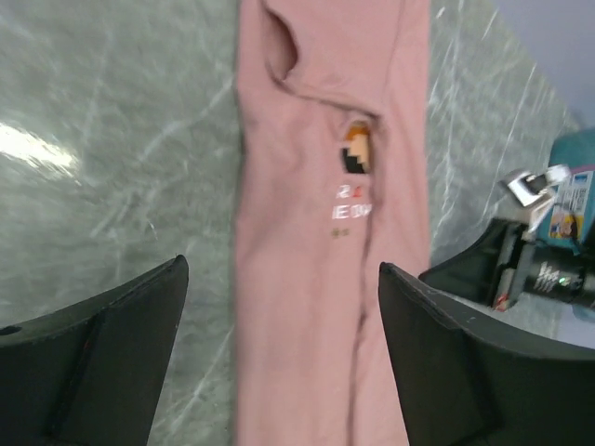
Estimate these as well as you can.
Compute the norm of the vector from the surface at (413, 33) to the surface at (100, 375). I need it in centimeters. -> 45.0
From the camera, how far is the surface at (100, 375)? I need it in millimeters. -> 84
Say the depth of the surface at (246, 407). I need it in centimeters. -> 31.4
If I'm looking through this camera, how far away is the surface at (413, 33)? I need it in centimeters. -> 41.0
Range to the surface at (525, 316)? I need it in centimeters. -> 65.3
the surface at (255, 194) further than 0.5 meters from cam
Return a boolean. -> False
